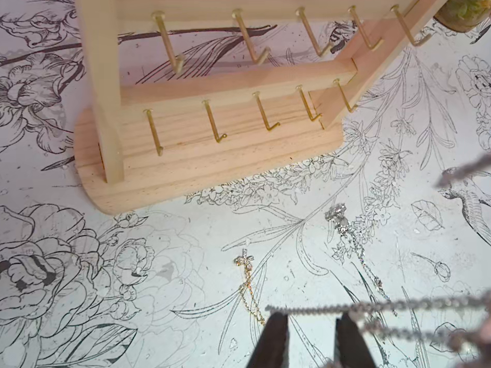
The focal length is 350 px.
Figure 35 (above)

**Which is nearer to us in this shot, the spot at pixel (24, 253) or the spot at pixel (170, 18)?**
spot at pixel (170, 18)

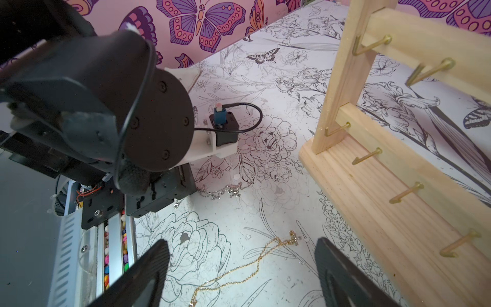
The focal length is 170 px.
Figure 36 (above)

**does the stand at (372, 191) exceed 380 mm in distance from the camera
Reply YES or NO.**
NO

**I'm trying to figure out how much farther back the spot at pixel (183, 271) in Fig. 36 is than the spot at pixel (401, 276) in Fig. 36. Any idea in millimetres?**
55

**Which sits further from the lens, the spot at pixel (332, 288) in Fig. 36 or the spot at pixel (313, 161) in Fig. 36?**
spot at pixel (313, 161) in Fig. 36

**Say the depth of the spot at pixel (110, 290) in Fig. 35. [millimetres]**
295

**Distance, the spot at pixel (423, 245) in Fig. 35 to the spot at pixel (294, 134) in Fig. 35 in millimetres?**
188

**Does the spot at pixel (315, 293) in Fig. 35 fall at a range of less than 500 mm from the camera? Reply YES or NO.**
YES

